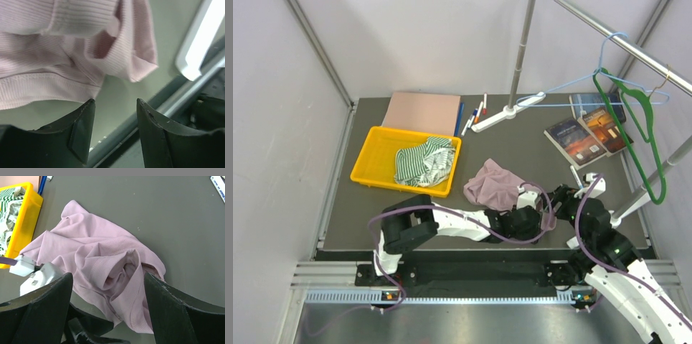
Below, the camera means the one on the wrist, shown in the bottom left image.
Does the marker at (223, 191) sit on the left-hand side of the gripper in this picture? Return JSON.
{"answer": false}

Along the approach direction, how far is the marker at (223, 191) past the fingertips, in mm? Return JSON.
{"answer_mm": 163}

